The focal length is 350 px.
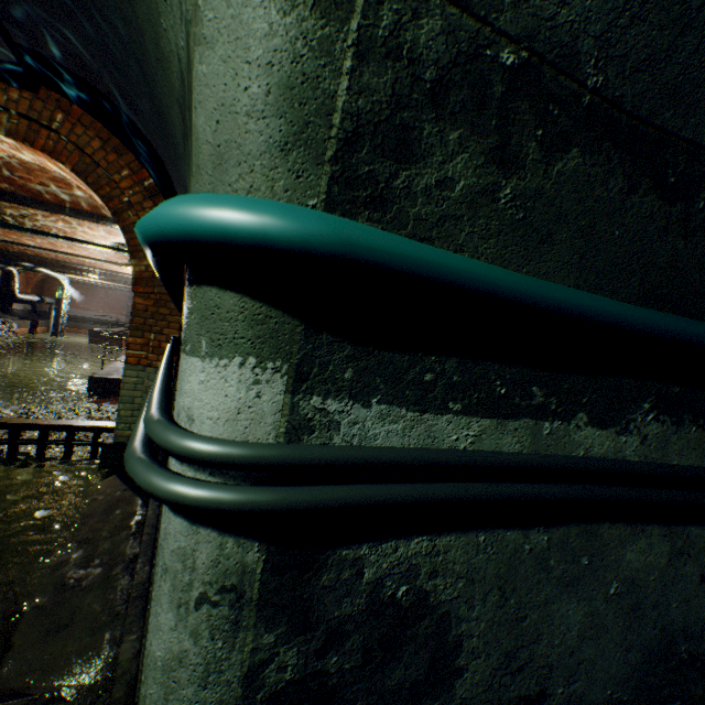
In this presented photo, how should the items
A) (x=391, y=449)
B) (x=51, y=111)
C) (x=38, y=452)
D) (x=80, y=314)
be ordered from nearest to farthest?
1. (x=391, y=449)
2. (x=51, y=111)
3. (x=38, y=452)
4. (x=80, y=314)

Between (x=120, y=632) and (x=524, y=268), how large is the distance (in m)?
2.94

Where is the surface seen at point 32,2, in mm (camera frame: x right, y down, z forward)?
(-2560, -2798, 2820)

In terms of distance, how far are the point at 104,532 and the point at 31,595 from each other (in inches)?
26.2

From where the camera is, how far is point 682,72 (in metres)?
1.06

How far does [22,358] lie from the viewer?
3061 centimetres

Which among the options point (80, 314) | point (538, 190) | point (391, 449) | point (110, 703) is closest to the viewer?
point (391, 449)

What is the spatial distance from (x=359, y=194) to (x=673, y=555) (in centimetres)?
184

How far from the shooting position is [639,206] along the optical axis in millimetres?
1159

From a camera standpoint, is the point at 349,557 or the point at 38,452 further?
the point at 38,452

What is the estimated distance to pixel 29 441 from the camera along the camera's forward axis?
15.5ft

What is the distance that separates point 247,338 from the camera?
0.81 m

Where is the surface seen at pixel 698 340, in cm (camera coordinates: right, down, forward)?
(113, -4, 115)

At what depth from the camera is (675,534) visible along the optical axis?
4.63ft

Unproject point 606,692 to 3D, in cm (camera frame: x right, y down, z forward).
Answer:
(99, 133, 138)

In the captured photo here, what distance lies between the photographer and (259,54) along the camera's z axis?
2.42 ft

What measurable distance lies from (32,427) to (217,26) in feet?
19.1

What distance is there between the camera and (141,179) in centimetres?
461

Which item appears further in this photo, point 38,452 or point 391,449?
point 38,452

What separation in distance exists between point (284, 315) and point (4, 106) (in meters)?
5.67

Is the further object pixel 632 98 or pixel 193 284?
pixel 632 98

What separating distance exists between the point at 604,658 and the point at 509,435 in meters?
1.05

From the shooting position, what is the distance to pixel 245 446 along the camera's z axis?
781 mm
